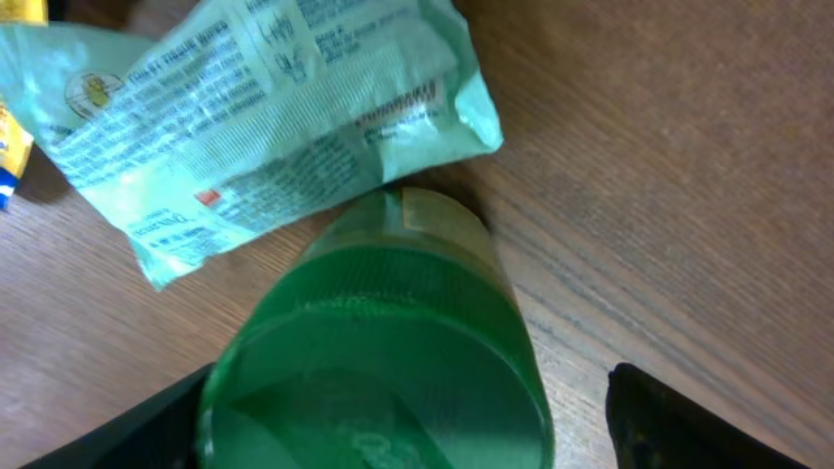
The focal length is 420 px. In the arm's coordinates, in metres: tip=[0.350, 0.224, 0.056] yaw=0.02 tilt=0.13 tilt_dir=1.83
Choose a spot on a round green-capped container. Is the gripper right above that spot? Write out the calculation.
Round green-capped container: at (374, 377)
Going straight down, the gripper lands at: (412, 388)
Offset right in the picture ≈ -0.006 m
Offset up in the picture ≈ 0.017 m
Picture right, in the arm's axes = (cos(yaw), sin(yaw)) = (cos(0.02), sin(0.02)) = (1.000, 0.020)
Picture up, in the arm's axes = (-sin(yaw), cos(yaw)) = (-0.020, 1.000)
Move = offset right · picture right + offset up · picture up = -0.006 · (1.000, 0.020) + 0.017 · (-0.020, 1.000) = (-0.006, 0.017) m
New position = tip + move = (0.350, 0.224) + (-0.006, 0.017) = (0.344, 0.241) m
Length of the move = √((-0.006)² + 0.017²) = 0.018 m
Lined up (within 0.02 m)? 0.018 < 0.02, so yes
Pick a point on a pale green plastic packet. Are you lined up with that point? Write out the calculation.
Pale green plastic packet: at (296, 99)
Going straight down, the gripper lands at: (412, 388)
Offset right in the picture ≈ -0.028 m
Offset up in the picture ≈ 0.062 m
Picture right, in the arm's axes = (cos(yaw), sin(yaw)) = (cos(0.02), sin(0.02)) = (1.000, 0.020)
Picture up, in the arm's axes = (-sin(yaw), cos(yaw)) = (-0.020, 1.000)
Move = offset right · picture right + offset up · picture up = -0.028 · (1.000, 0.020) + 0.062 · (-0.020, 1.000) = (-0.029, 0.061) m
New position = tip + move = (0.350, 0.224) + (-0.029, 0.061) = (0.321, 0.285) m
Length of the move = √((-0.029)² + 0.061²) = 0.068 m
Lined up (within 0.02 m)? 0.068 ≥ 0.02, so no
